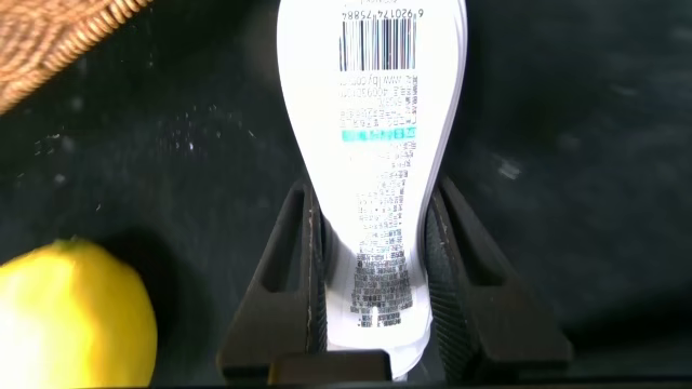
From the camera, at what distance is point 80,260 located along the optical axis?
0.399ft

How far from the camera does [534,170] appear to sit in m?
0.131

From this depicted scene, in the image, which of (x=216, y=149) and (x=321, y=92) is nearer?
(x=321, y=92)

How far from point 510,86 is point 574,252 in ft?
0.242

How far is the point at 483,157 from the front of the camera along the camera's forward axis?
13.1 cm

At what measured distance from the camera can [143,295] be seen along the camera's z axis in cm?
14.1

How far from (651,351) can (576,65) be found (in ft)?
0.436

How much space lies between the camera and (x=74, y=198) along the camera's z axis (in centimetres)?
14.5

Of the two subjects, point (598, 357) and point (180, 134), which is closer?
point (180, 134)

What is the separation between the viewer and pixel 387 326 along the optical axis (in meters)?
0.114

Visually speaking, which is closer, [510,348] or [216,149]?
[510,348]

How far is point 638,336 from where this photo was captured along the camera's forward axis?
0.153 meters

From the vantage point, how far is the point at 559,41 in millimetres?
116

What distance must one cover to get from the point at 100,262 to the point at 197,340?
0.063 metres

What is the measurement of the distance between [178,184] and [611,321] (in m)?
0.194

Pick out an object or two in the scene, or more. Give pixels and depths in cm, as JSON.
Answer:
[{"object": "yellow lemon", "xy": [70, 319], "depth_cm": 11.4}]

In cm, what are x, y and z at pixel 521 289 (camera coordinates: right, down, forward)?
(4.0, 2.1, 7.6)

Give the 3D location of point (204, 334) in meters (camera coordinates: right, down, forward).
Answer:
(-0.064, 0.067, 0.165)
